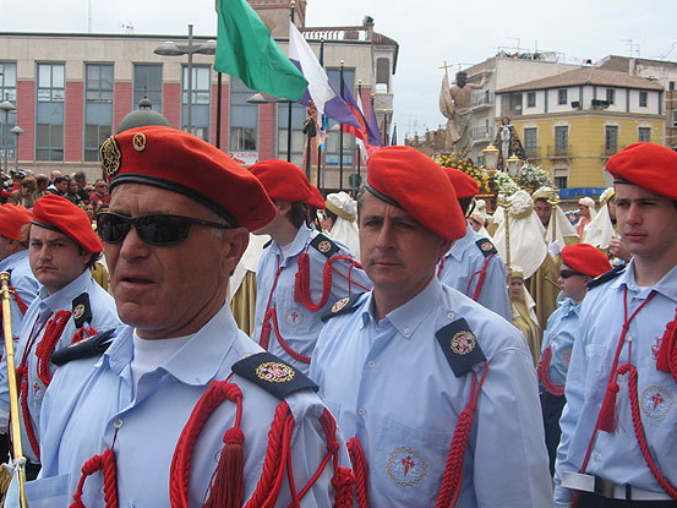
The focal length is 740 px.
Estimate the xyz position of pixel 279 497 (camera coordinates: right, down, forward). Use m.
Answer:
(-0.14, 0.57, 1.75)

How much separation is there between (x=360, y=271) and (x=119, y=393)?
3506mm

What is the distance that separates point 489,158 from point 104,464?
67.7 ft

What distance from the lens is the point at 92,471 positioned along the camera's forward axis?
188 centimetres

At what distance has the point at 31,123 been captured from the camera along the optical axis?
150 ft

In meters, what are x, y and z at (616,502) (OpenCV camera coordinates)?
(1.22, 1.09, 3.29)

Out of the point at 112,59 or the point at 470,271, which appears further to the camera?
the point at 112,59

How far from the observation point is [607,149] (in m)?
67.8

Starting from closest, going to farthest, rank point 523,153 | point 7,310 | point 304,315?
point 7,310 < point 304,315 < point 523,153

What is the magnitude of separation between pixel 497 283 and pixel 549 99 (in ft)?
220

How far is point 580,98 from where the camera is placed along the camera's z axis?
66880mm

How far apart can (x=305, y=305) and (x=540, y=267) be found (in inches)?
189

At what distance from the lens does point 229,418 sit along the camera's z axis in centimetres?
183

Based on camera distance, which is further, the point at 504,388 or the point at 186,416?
the point at 504,388

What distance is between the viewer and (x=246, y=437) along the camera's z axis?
178 cm

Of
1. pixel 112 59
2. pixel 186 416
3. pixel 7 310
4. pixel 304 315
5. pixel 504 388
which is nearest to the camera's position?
pixel 186 416

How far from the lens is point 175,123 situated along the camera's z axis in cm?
4462

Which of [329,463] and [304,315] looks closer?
[329,463]

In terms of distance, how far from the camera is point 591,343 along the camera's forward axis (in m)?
3.63

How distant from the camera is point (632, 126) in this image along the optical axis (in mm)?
68687

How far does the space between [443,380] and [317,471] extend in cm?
99

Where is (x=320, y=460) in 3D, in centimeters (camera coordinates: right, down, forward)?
(-5, 52, 186)

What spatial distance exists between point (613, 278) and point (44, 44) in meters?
47.2
